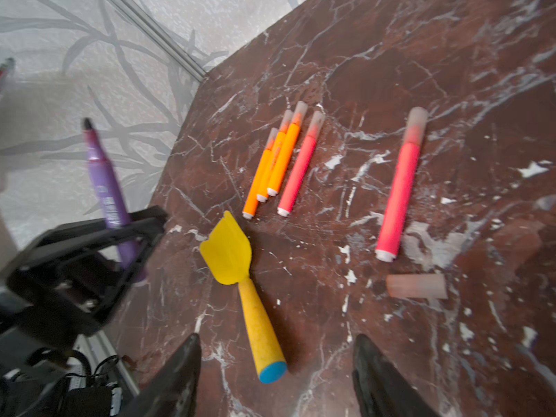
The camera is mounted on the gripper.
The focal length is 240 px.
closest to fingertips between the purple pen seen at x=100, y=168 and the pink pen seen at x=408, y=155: The purple pen.
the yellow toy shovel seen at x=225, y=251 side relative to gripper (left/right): Left.
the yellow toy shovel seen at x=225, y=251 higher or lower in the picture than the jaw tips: Higher.
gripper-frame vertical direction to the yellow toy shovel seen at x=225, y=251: Down.
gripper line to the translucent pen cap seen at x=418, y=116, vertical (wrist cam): Up: 63 mm.
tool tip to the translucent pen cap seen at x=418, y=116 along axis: 160 mm.
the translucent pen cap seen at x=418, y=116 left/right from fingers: Right: 132 mm.
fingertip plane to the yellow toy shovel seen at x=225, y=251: 202 mm.
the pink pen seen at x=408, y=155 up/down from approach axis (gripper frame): Up: 36 mm.
